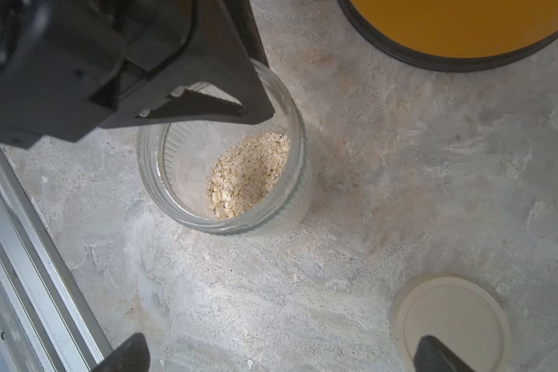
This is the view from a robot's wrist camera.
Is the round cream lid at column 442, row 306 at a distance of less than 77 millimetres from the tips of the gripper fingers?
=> No
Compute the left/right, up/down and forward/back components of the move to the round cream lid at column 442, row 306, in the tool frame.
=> Right by 123 millimetres / down by 82 millimetres / forward by 90 millimetres
